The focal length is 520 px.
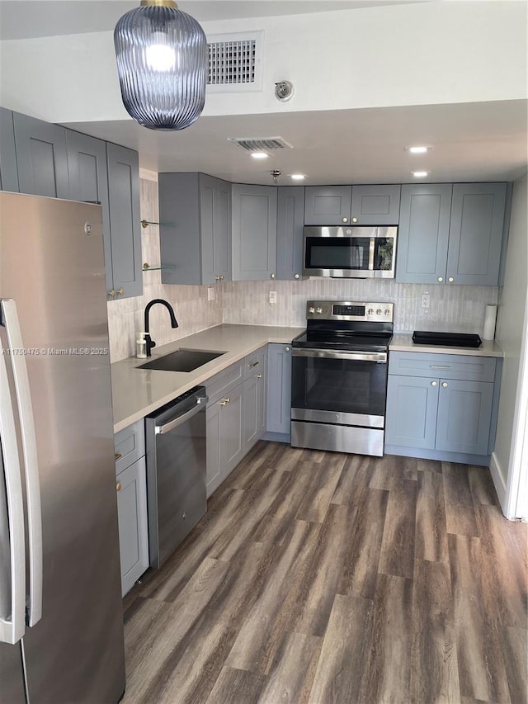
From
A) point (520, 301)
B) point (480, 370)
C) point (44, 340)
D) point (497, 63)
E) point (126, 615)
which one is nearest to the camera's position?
point (44, 340)

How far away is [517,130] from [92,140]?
1938 millimetres

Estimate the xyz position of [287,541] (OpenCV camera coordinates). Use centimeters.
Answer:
(14, 110, 299)

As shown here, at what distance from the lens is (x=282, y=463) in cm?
408

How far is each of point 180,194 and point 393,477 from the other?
8.53 ft

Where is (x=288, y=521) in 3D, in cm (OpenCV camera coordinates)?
(15, 106, 322)

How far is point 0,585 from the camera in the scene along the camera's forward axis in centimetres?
125

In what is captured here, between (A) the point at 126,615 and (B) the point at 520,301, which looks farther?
(B) the point at 520,301

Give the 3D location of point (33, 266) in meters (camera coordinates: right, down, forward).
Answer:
(-0.58, -0.21, 1.29)

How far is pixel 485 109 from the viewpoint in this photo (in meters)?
1.90

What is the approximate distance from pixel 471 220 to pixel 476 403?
1426 millimetres

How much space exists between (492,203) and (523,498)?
220 centimetres

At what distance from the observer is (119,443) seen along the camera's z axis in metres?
2.23

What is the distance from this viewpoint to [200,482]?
305 centimetres

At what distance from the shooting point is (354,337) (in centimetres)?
454

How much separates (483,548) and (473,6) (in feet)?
8.68

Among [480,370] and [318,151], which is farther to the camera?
[480,370]

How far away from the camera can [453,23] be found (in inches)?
70.0

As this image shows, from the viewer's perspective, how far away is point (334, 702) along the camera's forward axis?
1.93m

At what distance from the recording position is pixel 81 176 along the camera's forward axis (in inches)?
94.3

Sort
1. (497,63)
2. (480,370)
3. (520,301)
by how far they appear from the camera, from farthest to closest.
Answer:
1. (480,370)
2. (520,301)
3. (497,63)

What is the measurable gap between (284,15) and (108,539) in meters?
1.97
